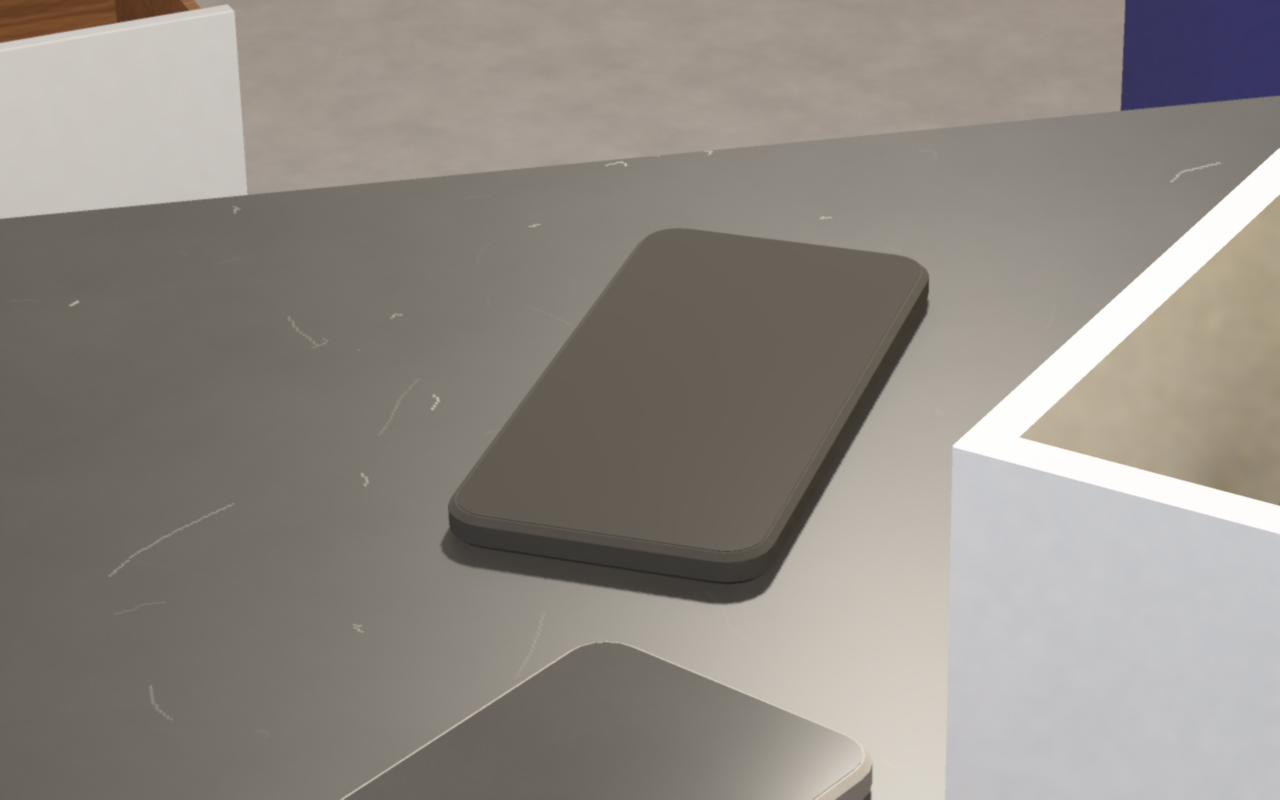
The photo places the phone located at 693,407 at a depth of 943 mm.
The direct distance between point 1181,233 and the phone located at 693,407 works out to 166 mm.
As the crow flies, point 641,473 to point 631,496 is 11 mm.
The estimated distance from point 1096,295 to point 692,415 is 127 mm.
